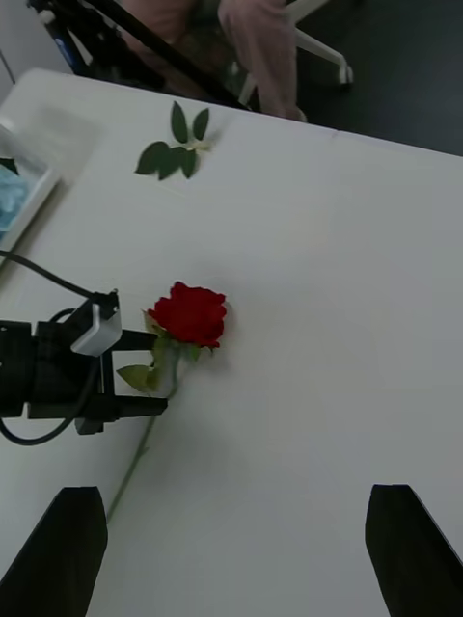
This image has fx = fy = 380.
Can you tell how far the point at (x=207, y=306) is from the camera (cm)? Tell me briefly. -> 40 centimeters or so.
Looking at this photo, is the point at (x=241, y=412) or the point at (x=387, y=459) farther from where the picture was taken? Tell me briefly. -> Probably the point at (x=241, y=412).
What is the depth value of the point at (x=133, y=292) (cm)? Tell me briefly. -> 53 centimeters, roughly.
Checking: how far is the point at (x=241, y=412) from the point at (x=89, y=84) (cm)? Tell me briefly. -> approx 74 centimeters
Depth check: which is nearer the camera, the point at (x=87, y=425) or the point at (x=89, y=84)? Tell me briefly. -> I'd say the point at (x=87, y=425).
